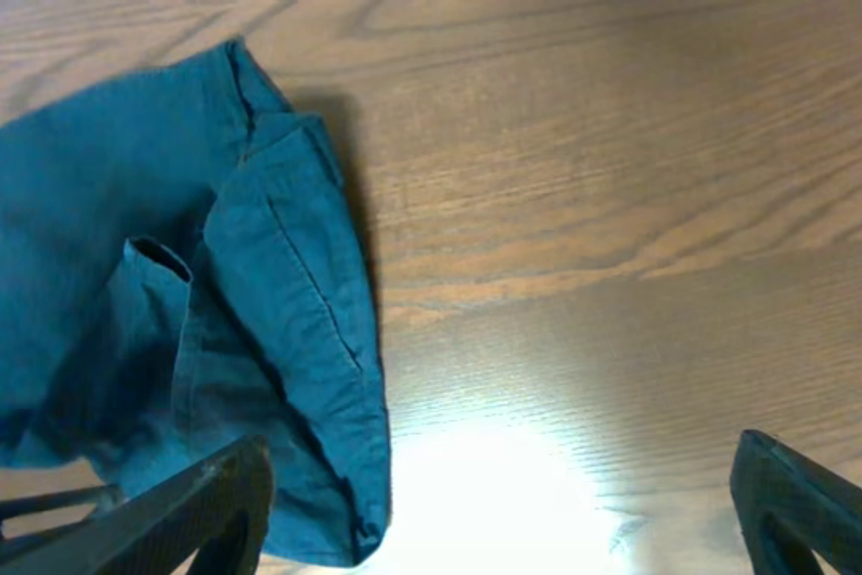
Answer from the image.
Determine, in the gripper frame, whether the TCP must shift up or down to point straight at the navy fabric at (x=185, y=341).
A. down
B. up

A

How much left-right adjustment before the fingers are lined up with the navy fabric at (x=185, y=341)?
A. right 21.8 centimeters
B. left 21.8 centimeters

B

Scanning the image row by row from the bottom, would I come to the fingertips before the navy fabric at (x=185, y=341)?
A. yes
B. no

A

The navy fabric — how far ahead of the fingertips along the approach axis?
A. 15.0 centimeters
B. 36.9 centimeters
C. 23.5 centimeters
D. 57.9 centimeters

C

